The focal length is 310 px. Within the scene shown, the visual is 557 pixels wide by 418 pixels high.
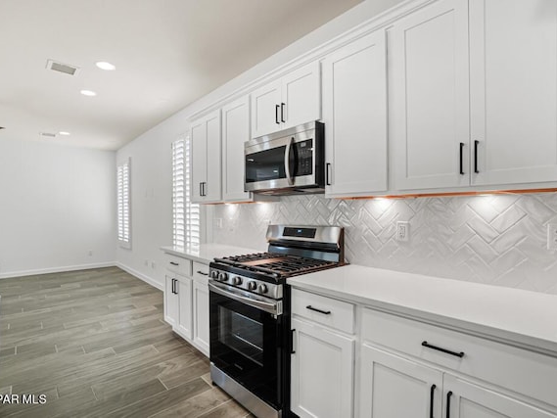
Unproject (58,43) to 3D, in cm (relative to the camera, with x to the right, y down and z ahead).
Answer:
(-189, -142, 270)

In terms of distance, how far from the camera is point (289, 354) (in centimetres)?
185

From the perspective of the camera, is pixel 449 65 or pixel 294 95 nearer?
pixel 449 65

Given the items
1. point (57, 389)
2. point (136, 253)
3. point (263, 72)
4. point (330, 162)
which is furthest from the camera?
point (136, 253)

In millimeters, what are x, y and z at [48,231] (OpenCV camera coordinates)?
(-4890, 481, 6680)

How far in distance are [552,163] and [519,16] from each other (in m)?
0.65

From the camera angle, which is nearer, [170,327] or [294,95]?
[294,95]

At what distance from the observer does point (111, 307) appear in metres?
4.38

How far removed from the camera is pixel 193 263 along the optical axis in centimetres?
287

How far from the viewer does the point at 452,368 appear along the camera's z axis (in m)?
1.20

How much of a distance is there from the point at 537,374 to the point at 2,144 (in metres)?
8.33

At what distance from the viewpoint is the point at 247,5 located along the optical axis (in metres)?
2.15

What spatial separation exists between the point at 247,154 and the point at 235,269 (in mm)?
1043

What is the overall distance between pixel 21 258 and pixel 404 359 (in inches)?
302

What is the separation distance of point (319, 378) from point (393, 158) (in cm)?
131

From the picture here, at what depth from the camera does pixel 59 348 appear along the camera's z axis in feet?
10.4

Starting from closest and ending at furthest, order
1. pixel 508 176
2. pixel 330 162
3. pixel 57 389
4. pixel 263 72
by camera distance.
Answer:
pixel 508 176 < pixel 330 162 < pixel 57 389 < pixel 263 72

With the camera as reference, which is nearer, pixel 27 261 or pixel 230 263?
pixel 230 263

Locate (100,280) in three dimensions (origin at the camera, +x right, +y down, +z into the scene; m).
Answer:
(-3.43, 1.38, 6.03)

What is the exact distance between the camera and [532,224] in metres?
1.48

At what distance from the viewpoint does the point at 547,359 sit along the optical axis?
39.0 inches

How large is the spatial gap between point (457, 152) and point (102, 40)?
289cm

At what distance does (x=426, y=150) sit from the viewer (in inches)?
62.4
